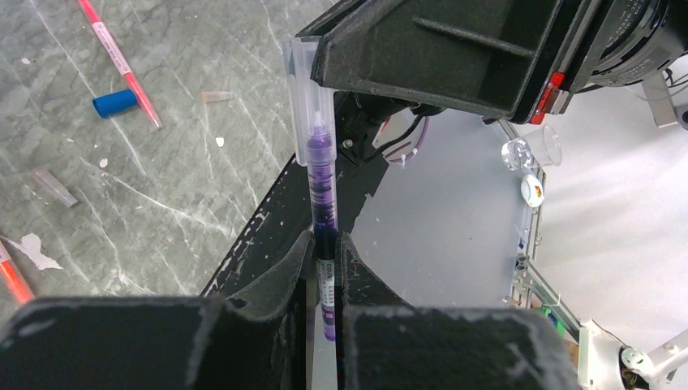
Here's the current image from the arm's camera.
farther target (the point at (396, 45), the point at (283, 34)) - the point at (283, 34)
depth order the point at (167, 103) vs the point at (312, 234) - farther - the point at (167, 103)
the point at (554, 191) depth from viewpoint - 1118 mm
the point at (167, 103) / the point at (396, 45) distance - 301 mm
